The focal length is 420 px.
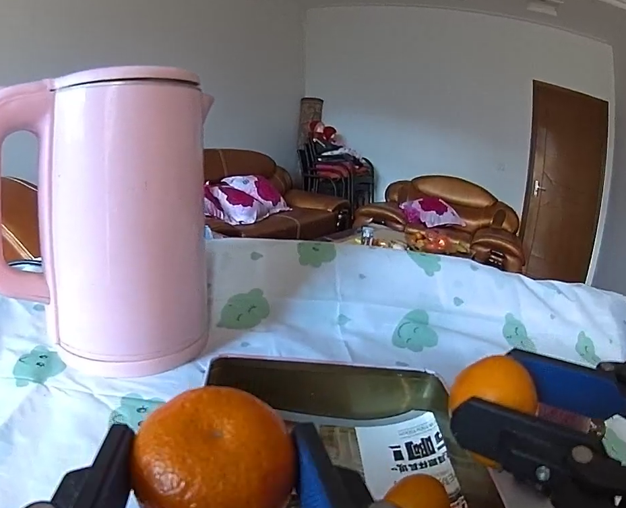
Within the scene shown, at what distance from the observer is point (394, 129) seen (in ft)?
14.376

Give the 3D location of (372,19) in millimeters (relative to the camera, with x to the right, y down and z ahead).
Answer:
(838, -2734, 4223)

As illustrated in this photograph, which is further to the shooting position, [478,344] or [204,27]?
[204,27]

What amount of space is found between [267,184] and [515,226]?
2.343 metres

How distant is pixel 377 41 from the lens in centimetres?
426.4

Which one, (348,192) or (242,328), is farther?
(348,192)

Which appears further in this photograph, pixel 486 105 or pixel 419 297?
pixel 486 105

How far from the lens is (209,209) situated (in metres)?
2.489

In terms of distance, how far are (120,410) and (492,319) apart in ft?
1.335

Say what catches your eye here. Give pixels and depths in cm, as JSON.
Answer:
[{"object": "dimpled mandarin", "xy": [212, 465], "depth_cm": 8.7}, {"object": "tall pink kettle", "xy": [116, 220], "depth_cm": 26.1}, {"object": "pink-sided metal tray", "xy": [332, 376], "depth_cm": 25.1}]

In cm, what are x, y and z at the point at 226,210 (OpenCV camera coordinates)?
(-54.8, -28.5, 263.0)

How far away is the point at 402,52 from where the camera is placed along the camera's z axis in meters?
4.174

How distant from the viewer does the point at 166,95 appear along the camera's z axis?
259mm

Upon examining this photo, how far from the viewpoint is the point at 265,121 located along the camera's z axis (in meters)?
4.108

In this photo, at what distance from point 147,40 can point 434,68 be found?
2938 millimetres

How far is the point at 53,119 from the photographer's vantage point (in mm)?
234

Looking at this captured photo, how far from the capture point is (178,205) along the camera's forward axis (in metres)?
0.291

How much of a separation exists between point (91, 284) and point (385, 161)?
446.8 centimetres
